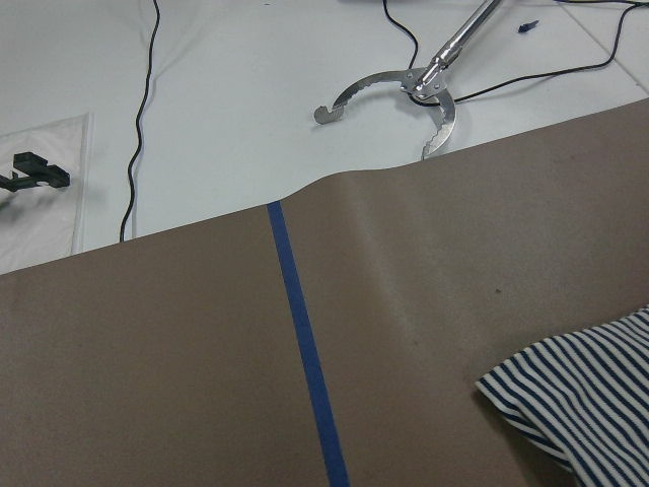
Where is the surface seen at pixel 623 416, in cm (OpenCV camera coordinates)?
(15.4, 8.8, 24.2)

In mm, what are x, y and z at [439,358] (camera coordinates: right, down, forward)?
(66, 64, 270)

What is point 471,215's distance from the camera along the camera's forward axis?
1.050 feet

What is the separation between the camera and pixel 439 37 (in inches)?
23.53

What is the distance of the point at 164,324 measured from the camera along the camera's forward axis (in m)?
0.30

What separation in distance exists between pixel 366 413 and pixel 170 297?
0.15 meters

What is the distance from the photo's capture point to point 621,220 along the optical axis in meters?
0.30

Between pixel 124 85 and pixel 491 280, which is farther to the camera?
pixel 124 85

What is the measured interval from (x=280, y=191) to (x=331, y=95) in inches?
5.93

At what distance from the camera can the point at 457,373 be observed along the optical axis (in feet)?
0.87

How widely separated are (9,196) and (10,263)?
9.7 cm

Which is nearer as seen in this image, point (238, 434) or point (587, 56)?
point (238, 434)

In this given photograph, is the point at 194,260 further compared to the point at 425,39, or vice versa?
the point at 425,39

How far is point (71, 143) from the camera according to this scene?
1.876 ft

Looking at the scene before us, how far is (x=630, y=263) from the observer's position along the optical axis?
0.29 m

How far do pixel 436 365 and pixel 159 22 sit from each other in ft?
2.16

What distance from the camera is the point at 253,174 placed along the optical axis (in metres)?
0.51

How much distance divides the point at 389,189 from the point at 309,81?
0.30 metres

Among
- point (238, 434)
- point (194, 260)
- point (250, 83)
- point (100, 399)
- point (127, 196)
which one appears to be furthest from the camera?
point (250, 83)

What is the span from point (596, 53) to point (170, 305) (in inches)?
21.60

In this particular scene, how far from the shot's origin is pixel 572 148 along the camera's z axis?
0.34 meters

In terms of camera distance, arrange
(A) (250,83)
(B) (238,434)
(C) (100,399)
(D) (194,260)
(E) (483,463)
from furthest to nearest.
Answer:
(A) (250,83)
(D) (194,260)
(C) (100,399)
(B) (238,434)
(E) (483,463)

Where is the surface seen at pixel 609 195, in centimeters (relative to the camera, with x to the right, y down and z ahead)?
(19.1, -3.4, 31.5)
